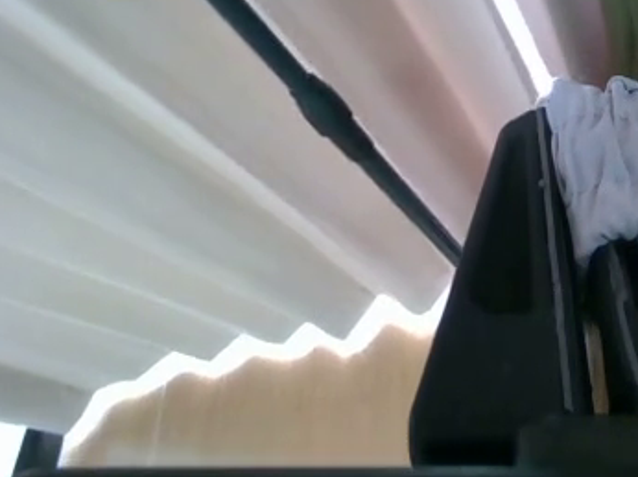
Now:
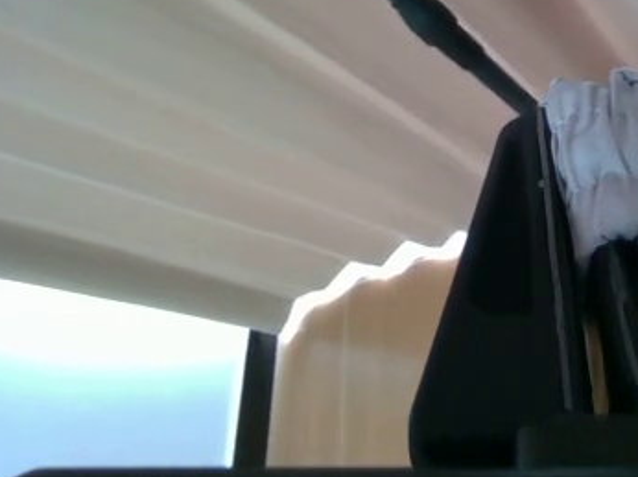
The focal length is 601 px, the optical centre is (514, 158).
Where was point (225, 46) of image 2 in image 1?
[76, 107]
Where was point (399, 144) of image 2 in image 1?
[256, 225]
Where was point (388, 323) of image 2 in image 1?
[210, 422]
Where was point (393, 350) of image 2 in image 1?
[213, 454]
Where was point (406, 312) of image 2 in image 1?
[234, 409]
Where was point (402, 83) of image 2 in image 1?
[271, 163]
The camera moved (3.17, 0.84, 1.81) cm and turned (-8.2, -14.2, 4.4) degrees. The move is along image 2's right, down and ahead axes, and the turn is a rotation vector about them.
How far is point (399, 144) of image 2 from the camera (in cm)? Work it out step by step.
Match in image 1: (256, 225)
Lens distortion: small
Corrected for the turn = (256, 225) rotated by (8.2, 14.2, -4.4) degrees = (422, 149)
Parallax in x = 422 - 399 = 23 px
Pixels from centre = 422 - 514 = -92 px
Depth = (focal length * move right - pixels from centre * move ahead) / parallax = (601 * 3.17 - (-92) * 1.81) / 23 = (1905.17 - (-166.52)) / 23 = 2071.69 / 23 = 90.1 cm
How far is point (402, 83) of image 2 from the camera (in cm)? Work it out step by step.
Match in image 1: (271, 163)
Lens distortion: small
Corrected for the turn = (271, 163) rotated by (8.2, 14.2, -4.4) degrees = (428, 91)
Parallax in x = 428 - 402 = 26 px
Pixels from centre = 428 - 514 = -86 px
Depth = (focal length * move right - pixels from centre * move ahead) / parallax = (601 * 3.17 - (-86) * 1.81) / 26 = (1905.17 - (-155.66)) / 26 = 2060.83 / 26 = 79.3 cm
